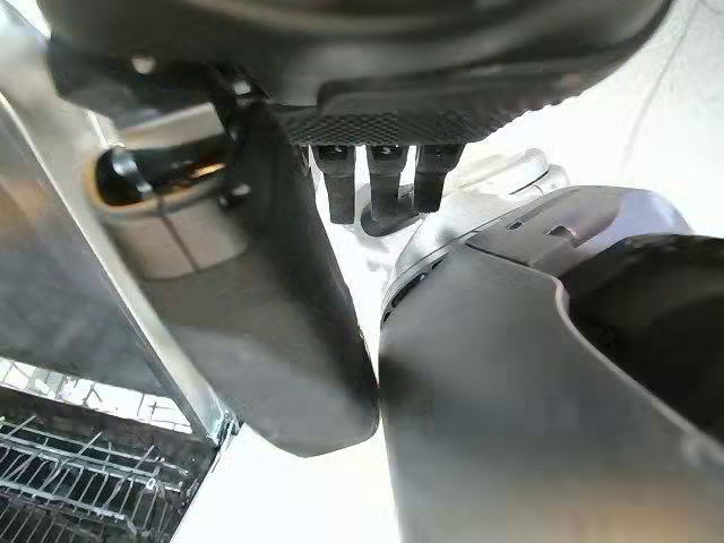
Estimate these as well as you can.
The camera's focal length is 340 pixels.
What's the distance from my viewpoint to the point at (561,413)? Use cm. 7.4 centimeters
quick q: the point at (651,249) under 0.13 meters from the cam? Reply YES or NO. YES
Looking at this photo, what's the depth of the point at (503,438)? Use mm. 83 millimeters
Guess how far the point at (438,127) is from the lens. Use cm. 6.8 centimeters
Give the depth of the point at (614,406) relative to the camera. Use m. 0.065 meters
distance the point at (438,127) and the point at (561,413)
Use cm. 6.5 centimeters
